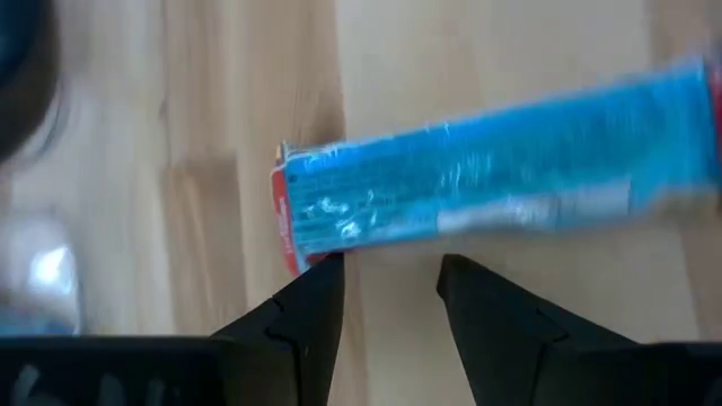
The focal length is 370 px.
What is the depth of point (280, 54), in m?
0.124
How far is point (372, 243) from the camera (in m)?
0.101
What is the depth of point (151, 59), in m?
0.144
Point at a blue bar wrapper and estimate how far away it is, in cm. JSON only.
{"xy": [496, 158], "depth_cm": 8.9}
